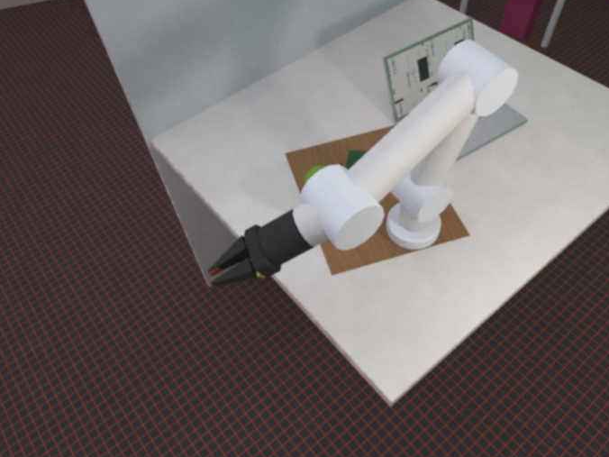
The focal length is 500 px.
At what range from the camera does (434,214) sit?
1082 millimetres

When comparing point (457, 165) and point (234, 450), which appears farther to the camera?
point (234, 450)

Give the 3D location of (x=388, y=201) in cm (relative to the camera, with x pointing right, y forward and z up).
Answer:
(21.0, 124.5, 6.7)

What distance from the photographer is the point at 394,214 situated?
1.18m

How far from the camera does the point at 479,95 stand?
848mm

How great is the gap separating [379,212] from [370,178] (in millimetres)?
55

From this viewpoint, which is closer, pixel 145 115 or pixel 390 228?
pixel 390 228

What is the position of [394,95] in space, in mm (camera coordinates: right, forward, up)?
(242, 1354, 360)

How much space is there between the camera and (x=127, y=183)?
2.48m

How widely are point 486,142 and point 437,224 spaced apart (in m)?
0.33

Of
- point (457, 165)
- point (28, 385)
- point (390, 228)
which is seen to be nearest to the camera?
point (390, 228)

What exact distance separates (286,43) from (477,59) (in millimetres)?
808

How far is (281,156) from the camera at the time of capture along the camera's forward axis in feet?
4.46

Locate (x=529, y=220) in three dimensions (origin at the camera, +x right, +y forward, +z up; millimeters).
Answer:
(533, 1189, 19)

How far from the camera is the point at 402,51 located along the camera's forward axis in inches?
51.73

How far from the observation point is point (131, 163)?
2560mm

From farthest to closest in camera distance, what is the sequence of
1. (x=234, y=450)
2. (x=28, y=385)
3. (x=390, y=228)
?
(x=28, y=385), (x=234, y=450), (x=390, y=228)

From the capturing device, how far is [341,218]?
74.5cm

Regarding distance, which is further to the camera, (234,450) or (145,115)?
(234,450)

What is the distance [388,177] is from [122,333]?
1565mm

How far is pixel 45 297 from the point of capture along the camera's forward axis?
2119mm

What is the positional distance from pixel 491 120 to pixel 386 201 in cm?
40.6

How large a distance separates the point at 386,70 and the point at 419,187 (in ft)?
1.42
